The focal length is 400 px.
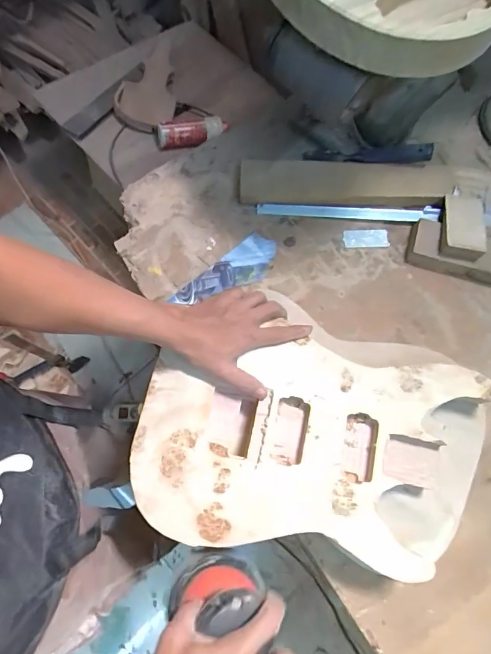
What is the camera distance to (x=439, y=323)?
64.5 cm

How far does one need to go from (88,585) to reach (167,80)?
4.023ft

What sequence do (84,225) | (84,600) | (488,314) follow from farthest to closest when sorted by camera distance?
1. (84,225)
2. (488,314)
3. (84,600)

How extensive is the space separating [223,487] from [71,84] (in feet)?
4.057

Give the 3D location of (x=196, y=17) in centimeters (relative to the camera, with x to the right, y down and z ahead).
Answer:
(-15.7, -98.1, 126.3)

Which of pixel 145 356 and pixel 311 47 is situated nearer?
pixel 311 47

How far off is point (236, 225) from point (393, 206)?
0.266 metres

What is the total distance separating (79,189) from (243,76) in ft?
2.225

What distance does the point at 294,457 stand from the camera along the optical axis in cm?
50.5

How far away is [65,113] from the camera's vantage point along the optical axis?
111.6 centimetres

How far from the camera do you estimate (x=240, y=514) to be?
1.532ft

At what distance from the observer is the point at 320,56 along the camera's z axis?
0.445 meters

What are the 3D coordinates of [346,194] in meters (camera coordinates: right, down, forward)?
(0.168, -0.224, 0.682)

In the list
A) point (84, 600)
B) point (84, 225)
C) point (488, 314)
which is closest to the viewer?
point (84, 600)

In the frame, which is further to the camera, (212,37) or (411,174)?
(212,37)

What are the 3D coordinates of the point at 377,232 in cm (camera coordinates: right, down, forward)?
(22.1, -15.9, 68.8)

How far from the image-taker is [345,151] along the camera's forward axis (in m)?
0.706

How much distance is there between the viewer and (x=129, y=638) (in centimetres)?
108.0

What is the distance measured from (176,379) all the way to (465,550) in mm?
455

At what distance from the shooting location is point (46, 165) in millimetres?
1449

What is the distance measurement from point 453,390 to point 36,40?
1.454m

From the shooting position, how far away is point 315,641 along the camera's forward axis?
3.573ft

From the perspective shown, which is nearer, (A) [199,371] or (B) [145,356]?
(A) [199,371]
